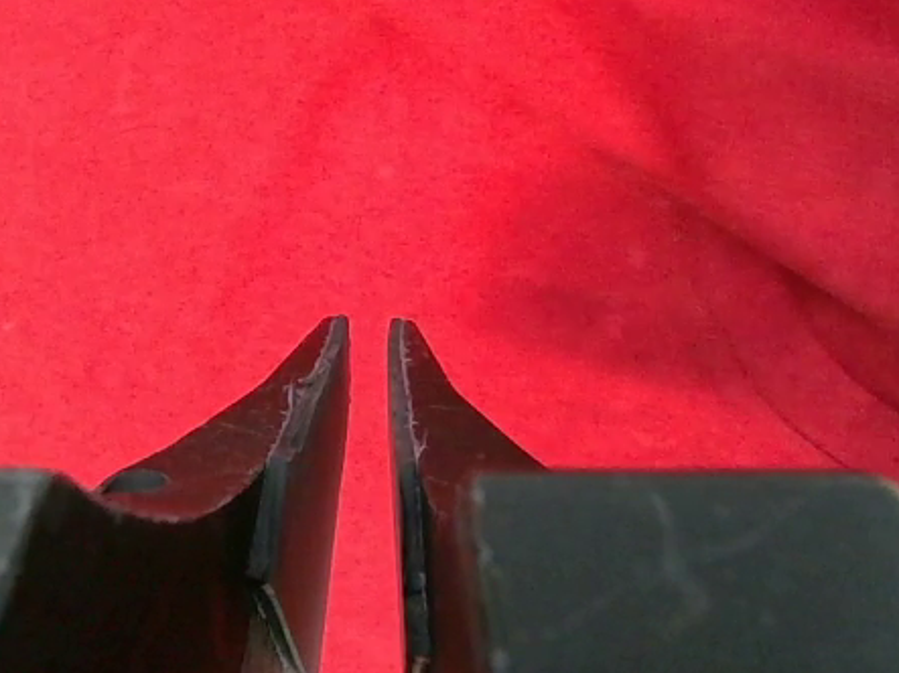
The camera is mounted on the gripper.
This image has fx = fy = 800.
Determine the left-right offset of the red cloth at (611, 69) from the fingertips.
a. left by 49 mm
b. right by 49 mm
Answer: b
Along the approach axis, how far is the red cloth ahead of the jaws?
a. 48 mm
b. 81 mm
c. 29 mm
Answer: a
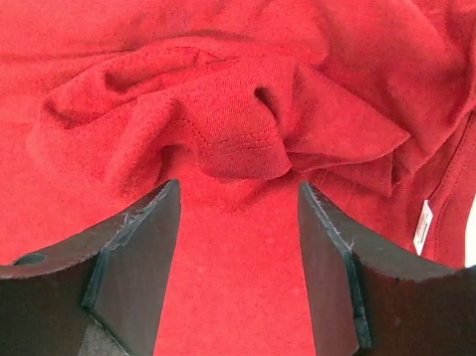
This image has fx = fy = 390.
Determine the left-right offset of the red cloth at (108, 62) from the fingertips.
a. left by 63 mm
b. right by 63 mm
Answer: a
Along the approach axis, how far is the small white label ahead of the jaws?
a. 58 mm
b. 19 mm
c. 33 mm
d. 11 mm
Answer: c
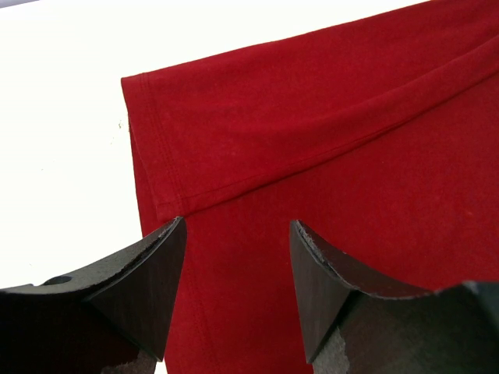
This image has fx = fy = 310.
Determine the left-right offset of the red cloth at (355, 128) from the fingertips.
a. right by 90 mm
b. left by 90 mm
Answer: a
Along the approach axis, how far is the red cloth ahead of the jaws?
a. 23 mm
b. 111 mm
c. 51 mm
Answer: b
